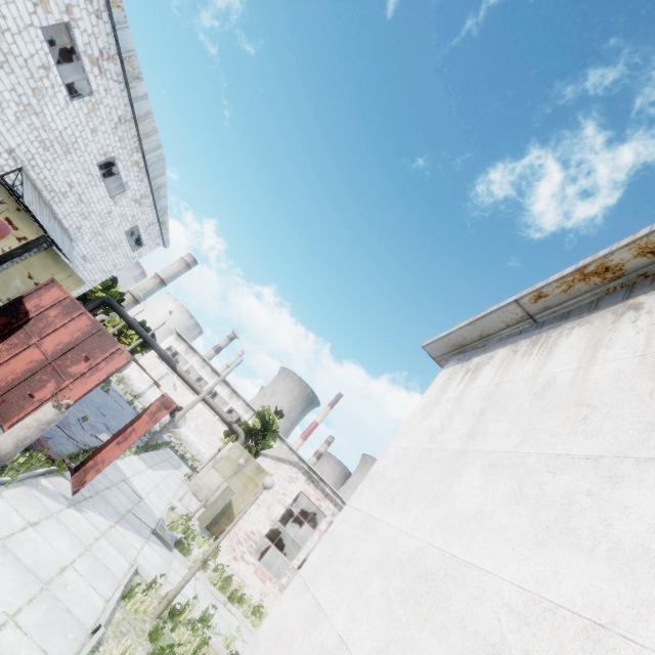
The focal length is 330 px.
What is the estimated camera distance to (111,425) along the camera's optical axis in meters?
18.5

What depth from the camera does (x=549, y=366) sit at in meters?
4.71

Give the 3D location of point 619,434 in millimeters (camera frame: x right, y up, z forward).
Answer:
(2755, -1008, 3088)

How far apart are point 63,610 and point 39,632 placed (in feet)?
2.38

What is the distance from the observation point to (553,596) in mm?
2482

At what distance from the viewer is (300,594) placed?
5008mm

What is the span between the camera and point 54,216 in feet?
58.1

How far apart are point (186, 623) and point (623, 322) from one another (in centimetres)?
1060

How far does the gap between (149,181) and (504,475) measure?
24.5m

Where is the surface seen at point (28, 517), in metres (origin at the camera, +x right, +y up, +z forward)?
(-5.58, -3.54, 6.10)

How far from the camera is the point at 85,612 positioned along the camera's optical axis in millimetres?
5348

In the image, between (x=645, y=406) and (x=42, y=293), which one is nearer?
(x=645, y=406)

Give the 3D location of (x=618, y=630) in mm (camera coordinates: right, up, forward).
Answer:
(1839, -1916, 2068)

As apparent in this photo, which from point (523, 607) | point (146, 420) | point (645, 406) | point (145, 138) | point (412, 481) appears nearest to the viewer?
point (523, 607)

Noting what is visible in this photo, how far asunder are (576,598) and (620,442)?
4.69ft

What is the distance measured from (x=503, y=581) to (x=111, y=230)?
26568 mm

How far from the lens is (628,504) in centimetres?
258

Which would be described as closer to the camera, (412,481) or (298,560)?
(412,481)

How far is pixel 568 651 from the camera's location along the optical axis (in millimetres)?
2172

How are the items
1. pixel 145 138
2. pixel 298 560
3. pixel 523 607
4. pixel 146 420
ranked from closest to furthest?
pixel 523 607, pixel 146 420, pixel 298 560, pixel 145 138

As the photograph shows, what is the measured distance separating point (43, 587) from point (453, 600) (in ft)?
19.9

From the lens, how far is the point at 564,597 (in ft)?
7.95

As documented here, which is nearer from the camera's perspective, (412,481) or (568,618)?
(568,618)
